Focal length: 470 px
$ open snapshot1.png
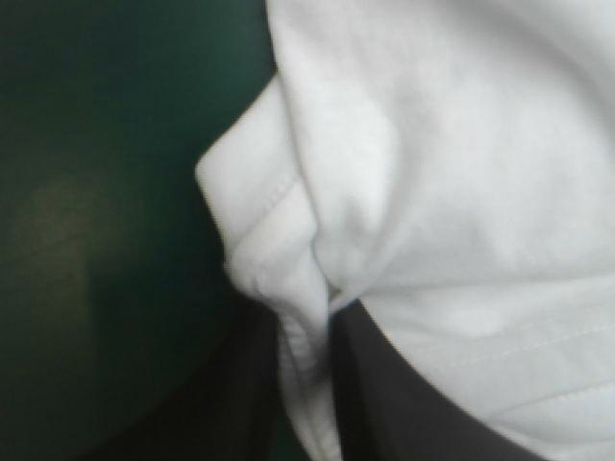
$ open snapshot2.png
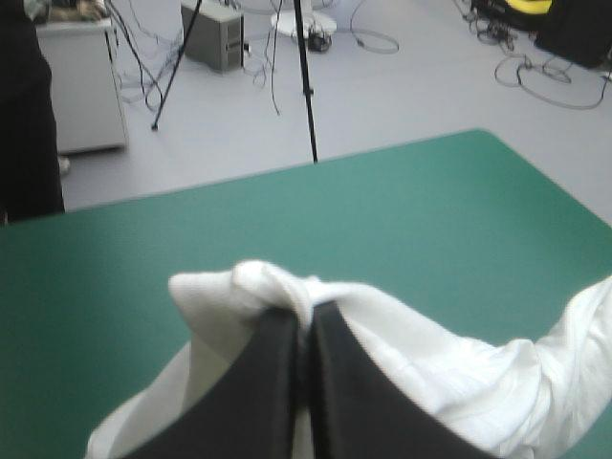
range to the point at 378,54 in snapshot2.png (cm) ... 304.9
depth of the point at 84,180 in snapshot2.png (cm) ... 190.1
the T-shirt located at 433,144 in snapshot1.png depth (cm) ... 12.2
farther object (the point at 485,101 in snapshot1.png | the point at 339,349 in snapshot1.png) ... point at 485,101 in snapshot1.png
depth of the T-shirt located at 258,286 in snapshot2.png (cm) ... 10.9
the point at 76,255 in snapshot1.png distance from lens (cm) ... 11.1
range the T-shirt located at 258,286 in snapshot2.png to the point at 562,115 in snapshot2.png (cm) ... 300.3
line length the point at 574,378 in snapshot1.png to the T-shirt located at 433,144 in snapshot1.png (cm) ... 8.0
